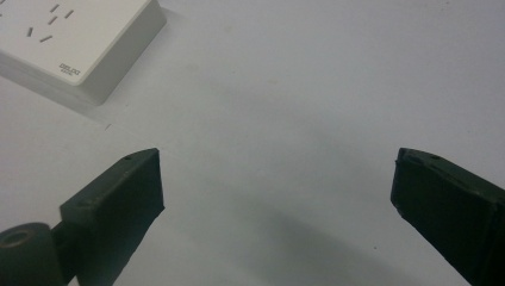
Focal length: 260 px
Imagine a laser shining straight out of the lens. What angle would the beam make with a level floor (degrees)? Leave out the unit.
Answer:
68
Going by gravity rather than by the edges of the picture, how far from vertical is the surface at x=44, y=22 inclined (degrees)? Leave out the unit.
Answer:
89
